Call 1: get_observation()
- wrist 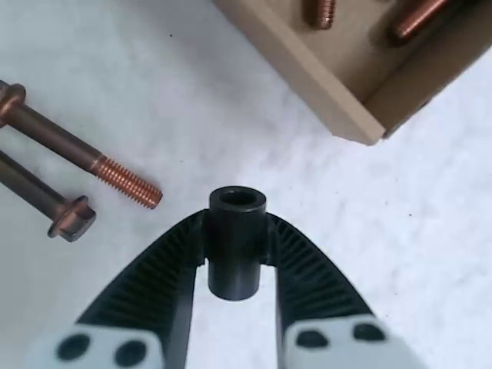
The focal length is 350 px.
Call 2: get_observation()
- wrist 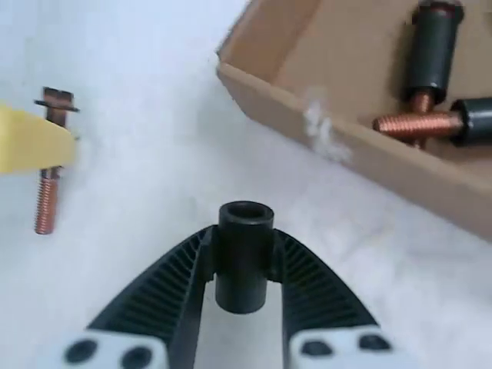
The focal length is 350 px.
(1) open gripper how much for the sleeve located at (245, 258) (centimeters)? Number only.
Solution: 1.8
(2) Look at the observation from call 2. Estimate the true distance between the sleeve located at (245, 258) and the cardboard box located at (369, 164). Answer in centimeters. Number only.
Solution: 6.2
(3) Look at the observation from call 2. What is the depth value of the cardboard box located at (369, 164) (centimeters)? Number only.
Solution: 13.7
